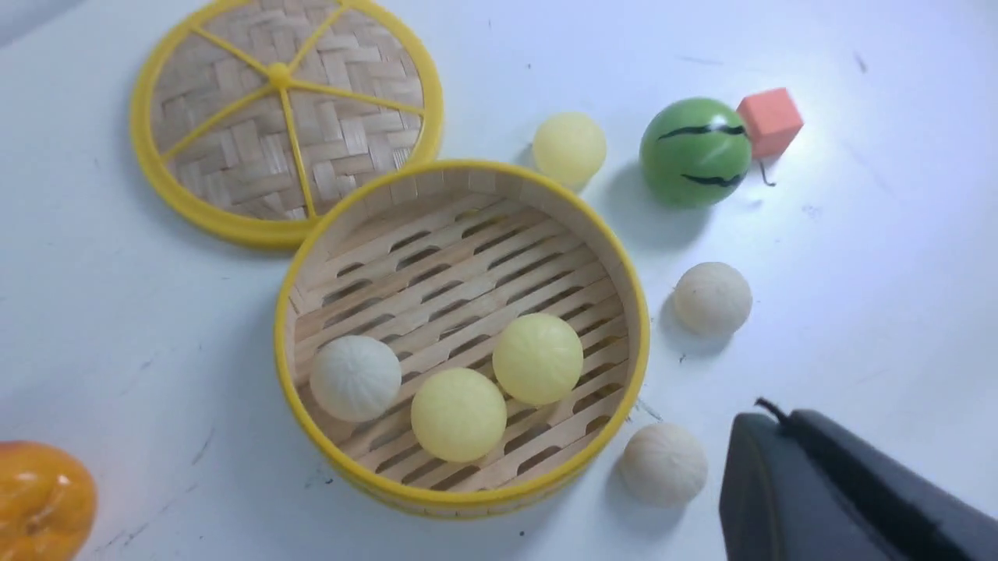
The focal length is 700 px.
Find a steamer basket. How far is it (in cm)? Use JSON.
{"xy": [281, 344], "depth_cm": 39.9}
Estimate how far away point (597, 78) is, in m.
0.572
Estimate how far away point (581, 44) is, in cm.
58.4
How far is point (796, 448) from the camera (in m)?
0.102
